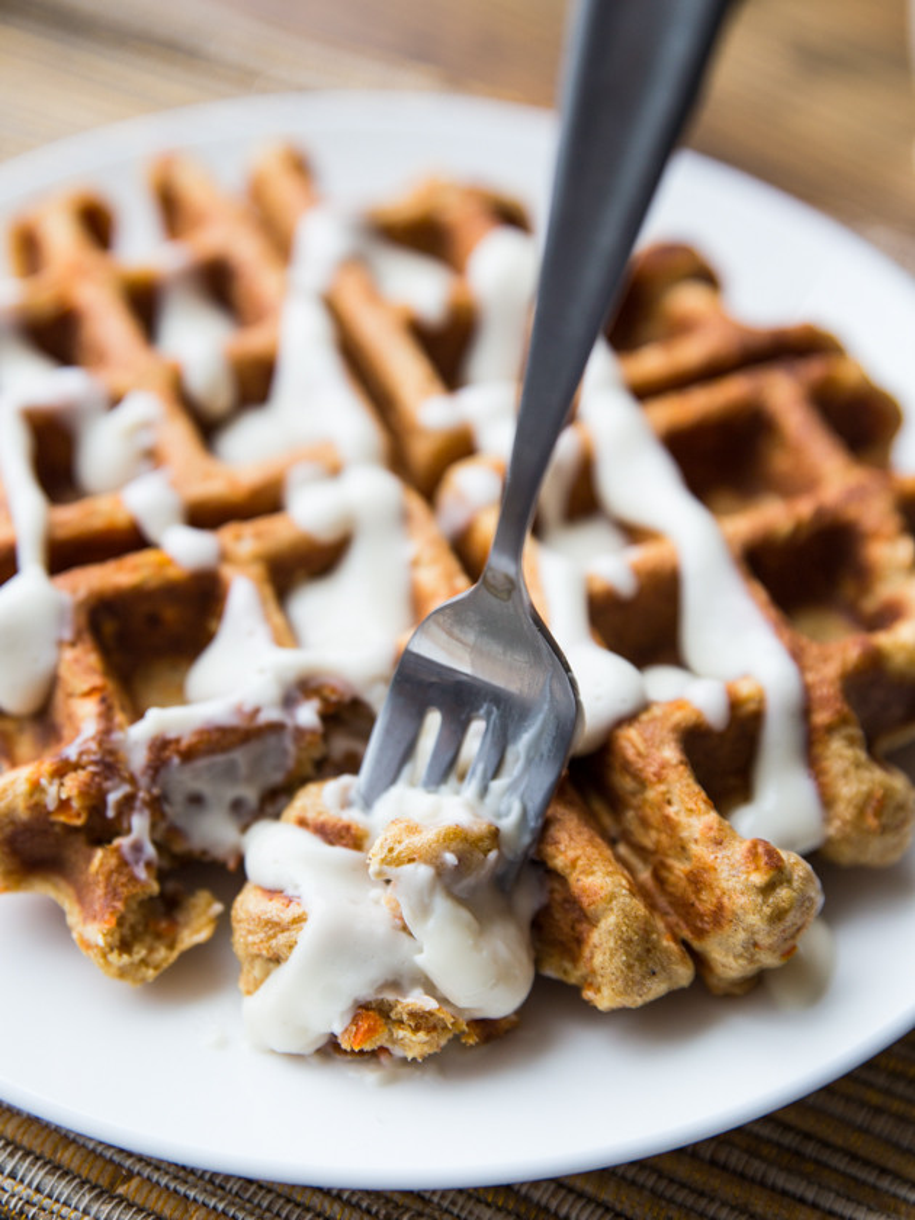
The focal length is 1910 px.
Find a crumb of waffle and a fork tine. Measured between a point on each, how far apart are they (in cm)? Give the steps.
Crumb of waffle: pixel (291, 915), depth ≈ 24.7 cm
Fork tine: pixel (389, 744), depth ≈ 25.6 cm
Difference across the image ≈ 2.5 cm
Depth difference = 25.6 - 24.7 = 0.9 cm
Distance = sqrt(difference across the image^2 + depth difference^2) = sqrt(2.5^2 + 0.9^2) = 2.7 cm
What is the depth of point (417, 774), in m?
0.258
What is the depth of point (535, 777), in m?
0.250
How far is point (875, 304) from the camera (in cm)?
34.9
